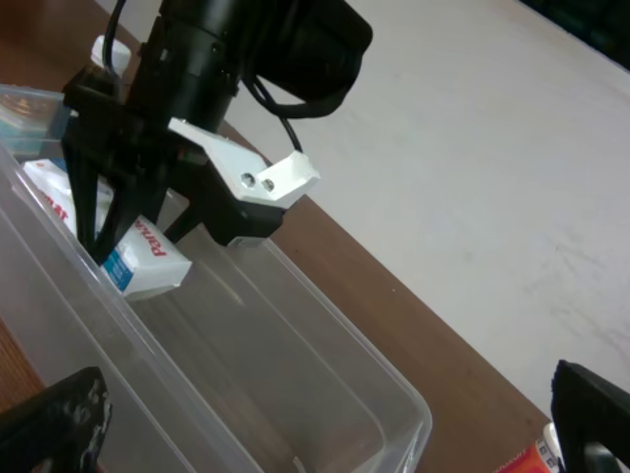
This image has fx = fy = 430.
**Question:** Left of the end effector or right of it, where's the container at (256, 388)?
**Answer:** left

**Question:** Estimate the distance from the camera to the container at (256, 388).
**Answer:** 317 mm

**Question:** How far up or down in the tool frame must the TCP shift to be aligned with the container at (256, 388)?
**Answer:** down by 164 mm

